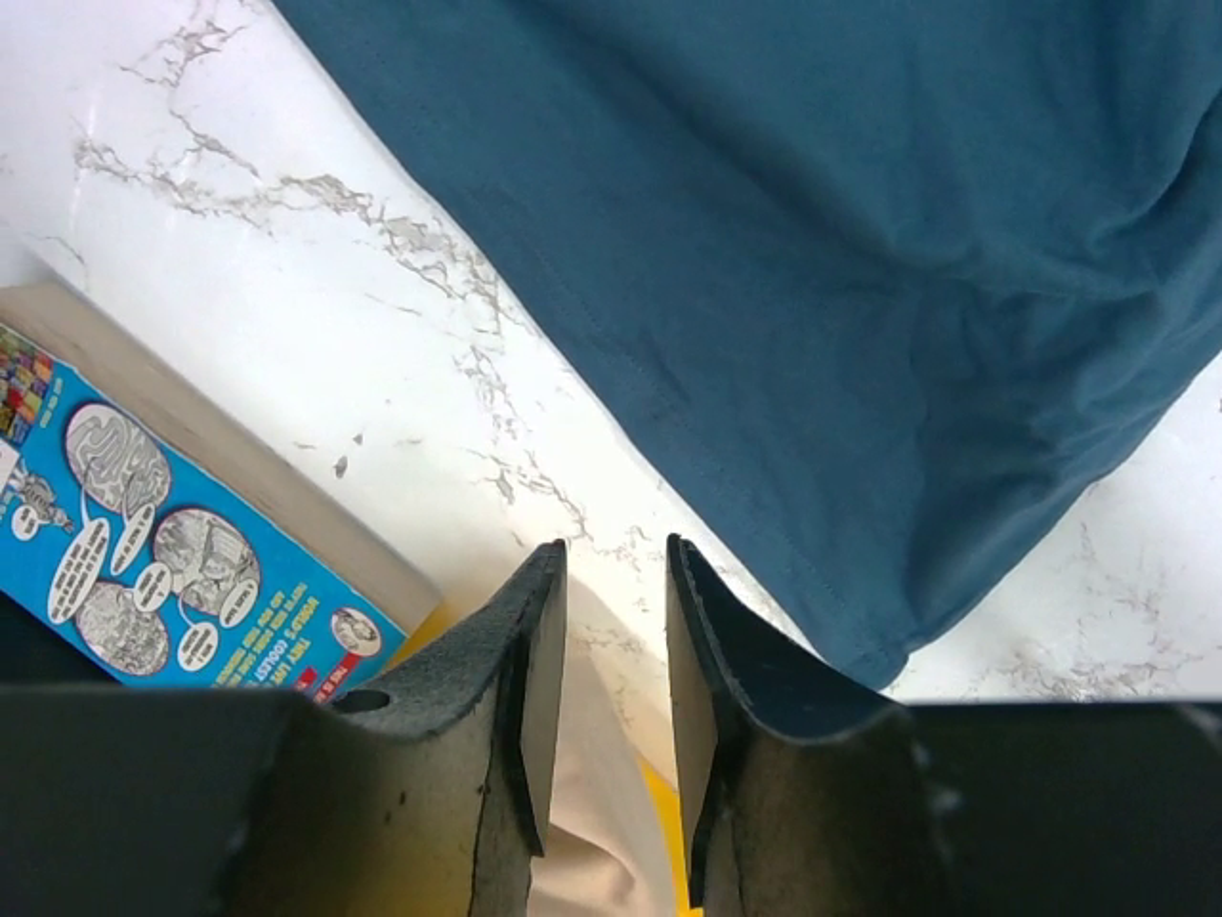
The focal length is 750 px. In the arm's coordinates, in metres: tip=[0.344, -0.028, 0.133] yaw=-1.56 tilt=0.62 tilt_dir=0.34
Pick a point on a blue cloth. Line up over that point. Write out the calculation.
Blue cloth: pixel (930, 373)
Where the gripper would land: (693, 415)
Offset right in the picture ≈ 0.074 m
Offset up in the picture ≈ 0.019 m
Picture right, in the arm's axes = (cos(yaw), sin(yaw)) = (cos(-1.56), sin(-1.56)) = (0.011, -1.000)
Picture up, in the arm's axes = (-sin(yaw), cos(yaw)) = (1.000, 0.011)
Move = offset right × picture right + offset up × picture up = 0.074 × (0.011, -1.000) + 0.019 × (1.000, 0.011) = (0.020, -0.074) m
Goal = tip + move = (0.344, -0.028) + (0.020, -0.074) = (0.364, -0.102) m
Distance to move = √(0.020² + (-0.074)²) = 0.077 m
Lined up already (within 0.02 m)? 0.077 ≥ 0.02, so no
